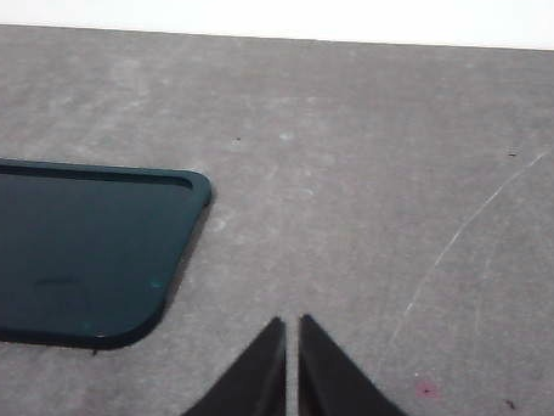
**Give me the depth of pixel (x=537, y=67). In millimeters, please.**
Its depth is about 624 millimeters.

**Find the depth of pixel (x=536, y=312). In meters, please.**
I'd estimate 0.295 meters.

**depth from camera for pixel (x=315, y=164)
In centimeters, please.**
It's roughly 42.8 centimeters from the lens.

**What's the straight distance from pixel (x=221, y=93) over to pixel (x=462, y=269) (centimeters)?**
About 31.8 centimeters, straight-line.

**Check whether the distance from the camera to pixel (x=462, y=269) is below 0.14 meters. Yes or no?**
No.

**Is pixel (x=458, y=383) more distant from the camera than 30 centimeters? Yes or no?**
No.

